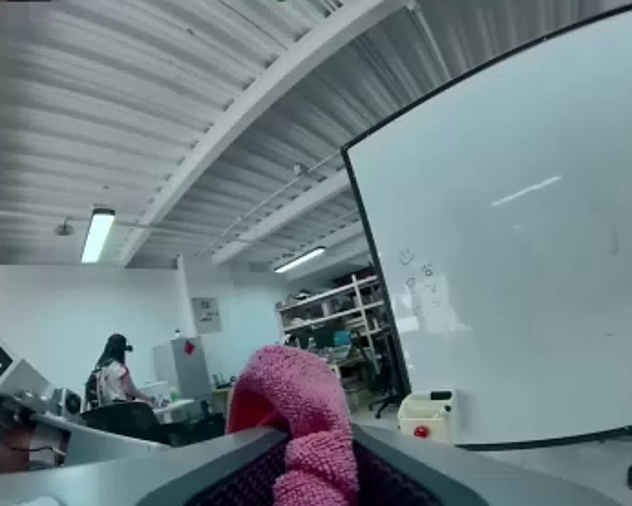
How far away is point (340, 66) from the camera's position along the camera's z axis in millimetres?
1882

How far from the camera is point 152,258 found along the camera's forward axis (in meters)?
4.107

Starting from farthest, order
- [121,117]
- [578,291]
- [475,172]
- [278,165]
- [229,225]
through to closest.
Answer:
[229,225] → [278,165] → [121,117] → [475,172] → [578,291]

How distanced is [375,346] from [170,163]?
3.274 meters

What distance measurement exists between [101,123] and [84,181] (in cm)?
79.3

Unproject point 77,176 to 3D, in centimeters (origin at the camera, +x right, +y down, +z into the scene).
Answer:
(-215.6, -76.8, 210.3)

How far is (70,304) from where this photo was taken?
300.6 cm

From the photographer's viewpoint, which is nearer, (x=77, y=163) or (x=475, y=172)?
(x=475, y=172)

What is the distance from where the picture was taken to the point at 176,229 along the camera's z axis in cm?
360.4

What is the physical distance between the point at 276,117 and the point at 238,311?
3.313m

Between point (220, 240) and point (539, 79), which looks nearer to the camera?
point (539, 79)

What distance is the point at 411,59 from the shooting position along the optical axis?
186.1 cm

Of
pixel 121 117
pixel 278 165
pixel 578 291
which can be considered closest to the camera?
pixel 578 291

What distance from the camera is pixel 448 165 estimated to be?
0.640 metres

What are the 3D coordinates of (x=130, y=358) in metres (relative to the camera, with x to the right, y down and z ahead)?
(-2.593, 1.390, 3.269)

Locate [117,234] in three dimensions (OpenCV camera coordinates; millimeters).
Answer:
(-2490, -295, 3130)

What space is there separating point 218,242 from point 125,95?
2.840 meters

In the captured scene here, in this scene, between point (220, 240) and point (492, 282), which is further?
point (220, 240)

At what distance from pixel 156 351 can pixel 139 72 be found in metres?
3.364

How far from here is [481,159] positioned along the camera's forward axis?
590 millimetres

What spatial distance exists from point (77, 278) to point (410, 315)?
14.337ft

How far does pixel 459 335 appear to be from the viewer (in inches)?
23.18

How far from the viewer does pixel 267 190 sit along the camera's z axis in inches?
130.69
